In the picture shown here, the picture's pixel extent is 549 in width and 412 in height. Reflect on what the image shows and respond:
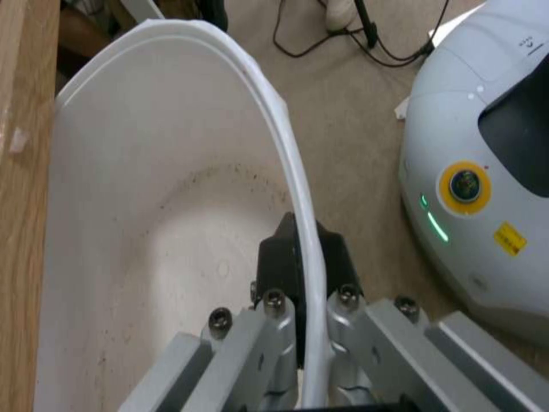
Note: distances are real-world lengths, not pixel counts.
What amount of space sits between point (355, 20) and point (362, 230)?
0.653m

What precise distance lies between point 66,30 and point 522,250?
154.5 cm

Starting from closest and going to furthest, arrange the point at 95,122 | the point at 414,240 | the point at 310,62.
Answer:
the point at 95,122 < the point at 414,240 < the point at 310,62

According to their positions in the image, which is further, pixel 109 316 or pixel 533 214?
pixel 533 214

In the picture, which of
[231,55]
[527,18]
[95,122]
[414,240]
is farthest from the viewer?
[414,240]

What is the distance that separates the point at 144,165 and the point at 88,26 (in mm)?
1289

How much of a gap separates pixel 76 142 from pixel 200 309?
0.137 metres

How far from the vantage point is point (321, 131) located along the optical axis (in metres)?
0.987

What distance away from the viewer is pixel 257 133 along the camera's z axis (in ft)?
0.609

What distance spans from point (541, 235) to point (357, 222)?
1.386 ft

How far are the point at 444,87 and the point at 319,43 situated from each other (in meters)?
0.619

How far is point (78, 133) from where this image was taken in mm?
214

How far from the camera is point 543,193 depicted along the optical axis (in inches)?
19.01

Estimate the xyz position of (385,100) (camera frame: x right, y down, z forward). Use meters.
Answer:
(0.376, -0.267, 0.930)

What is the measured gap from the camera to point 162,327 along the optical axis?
0.722 feet

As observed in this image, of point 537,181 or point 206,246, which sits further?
point 537,181

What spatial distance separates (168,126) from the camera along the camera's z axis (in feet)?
0.731

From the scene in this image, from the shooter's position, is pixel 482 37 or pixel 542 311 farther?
pixel 482 37

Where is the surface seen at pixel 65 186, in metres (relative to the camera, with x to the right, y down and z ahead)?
(-0.163, -0.012, 0.217)

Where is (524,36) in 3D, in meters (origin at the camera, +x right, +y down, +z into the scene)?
(0.517, -0.264, 0.569)

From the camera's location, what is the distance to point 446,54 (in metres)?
0.636

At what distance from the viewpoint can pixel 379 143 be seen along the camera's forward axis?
0.891 metres

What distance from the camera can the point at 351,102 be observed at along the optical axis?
0.978 metres
